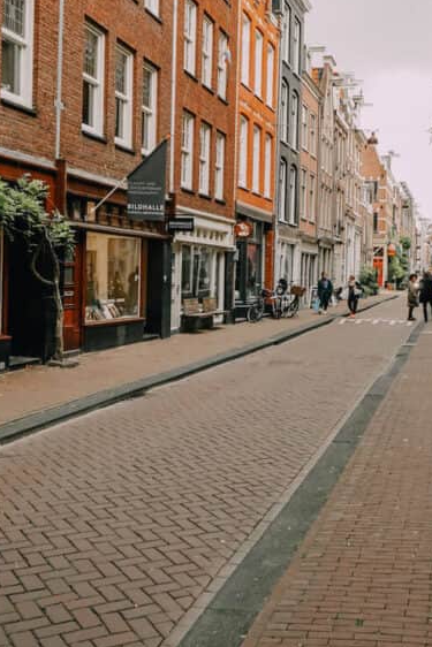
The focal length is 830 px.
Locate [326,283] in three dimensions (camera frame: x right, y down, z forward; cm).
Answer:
(455, -164, 3393)

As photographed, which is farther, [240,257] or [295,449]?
[240,257]

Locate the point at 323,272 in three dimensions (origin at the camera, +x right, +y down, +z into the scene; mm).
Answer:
(6239, -2994, 47984)

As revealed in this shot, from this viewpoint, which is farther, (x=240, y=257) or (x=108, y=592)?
(x=240, y=257)

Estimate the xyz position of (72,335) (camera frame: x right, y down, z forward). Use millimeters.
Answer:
(-2735, 217, 16124)

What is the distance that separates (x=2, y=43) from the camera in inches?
542

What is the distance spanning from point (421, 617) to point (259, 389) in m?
8.51

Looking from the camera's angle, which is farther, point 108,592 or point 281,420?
point 281,420

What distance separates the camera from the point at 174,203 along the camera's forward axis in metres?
21.7

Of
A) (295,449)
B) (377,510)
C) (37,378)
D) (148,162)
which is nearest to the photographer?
(377,510)

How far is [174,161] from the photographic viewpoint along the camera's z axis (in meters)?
21.9

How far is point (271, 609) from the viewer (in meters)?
4.65

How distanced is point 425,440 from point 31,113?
8.98 meters

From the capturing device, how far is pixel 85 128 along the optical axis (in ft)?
54.1

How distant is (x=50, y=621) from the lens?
15.0 ft

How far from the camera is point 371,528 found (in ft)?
19.7

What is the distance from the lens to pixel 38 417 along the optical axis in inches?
393

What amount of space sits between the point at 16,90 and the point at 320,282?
21249 millimetres

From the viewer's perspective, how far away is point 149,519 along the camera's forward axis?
6311 millimetres

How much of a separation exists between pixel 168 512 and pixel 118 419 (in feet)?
13.2

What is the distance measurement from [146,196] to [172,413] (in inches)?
290

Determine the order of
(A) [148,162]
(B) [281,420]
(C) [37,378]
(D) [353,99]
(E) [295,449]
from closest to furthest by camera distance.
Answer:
1. (E) [295,449]
2. (B) [281,420]
3. (C) [37,378]
4. (A) [148,162]
5. (D) [353,99]

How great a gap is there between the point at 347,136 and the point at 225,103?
30.0m
